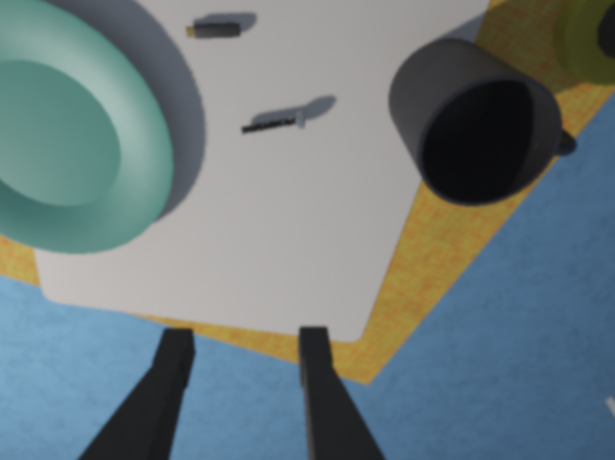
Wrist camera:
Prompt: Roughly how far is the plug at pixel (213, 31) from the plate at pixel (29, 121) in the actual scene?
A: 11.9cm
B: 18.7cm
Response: B: 18.7cm

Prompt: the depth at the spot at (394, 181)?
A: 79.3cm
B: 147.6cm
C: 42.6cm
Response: C: 42.6cm

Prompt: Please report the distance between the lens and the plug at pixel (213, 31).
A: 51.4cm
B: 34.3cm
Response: B: 34.3cm

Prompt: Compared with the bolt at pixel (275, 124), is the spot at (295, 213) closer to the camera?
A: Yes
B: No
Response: B: No

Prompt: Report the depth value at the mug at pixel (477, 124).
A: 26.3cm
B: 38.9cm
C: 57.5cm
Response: B: 38.9cm

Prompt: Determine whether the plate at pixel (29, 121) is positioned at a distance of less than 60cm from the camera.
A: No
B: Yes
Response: B: Yes

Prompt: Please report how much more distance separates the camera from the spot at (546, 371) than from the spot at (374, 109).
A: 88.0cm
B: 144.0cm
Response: B: 144.0cm

